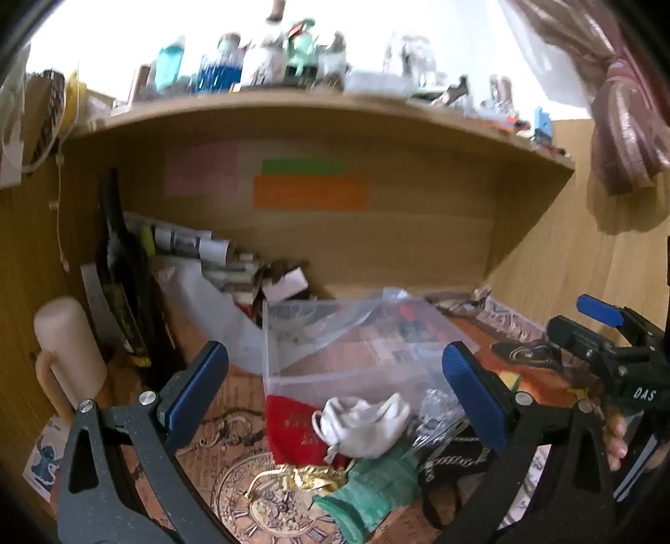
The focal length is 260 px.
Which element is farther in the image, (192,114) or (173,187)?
(173,187)

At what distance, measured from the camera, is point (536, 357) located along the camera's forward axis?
1.139 feet

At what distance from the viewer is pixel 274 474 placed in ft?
0.595

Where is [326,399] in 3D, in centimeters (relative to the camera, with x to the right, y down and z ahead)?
(-0.9, 13.4, 24.4)

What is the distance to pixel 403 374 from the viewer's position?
0.256 meters

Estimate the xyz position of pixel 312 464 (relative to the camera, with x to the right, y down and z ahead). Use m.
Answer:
(-0.019, 0.160, 0.168)

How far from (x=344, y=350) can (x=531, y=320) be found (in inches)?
15.00

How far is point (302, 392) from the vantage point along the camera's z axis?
0.228 metres

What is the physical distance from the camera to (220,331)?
33.0 centimetres

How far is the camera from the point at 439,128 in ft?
0.830

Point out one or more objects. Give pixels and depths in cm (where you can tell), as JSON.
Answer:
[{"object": "dark bottle", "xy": [122, 268], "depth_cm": 21.6}, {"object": "red cloth", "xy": [292, 426], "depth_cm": 19.1}, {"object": "green cloth", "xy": [377, 481], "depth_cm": 16.0}, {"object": "black patterned strap", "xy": [452, 468], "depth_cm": 15.3}, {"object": "clear plastic bin", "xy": [356, 347]}, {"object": "white cloth pouch", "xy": [364, 423], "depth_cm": 19.8}]

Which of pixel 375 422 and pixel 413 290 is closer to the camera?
pixel 375 422

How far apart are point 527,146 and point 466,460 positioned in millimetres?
374

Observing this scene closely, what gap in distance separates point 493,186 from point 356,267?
367 millimetres

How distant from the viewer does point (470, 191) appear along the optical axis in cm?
48.0

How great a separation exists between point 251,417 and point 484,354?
0.375 metres

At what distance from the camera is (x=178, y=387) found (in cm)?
6.9

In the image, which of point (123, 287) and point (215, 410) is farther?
point (215, 410)
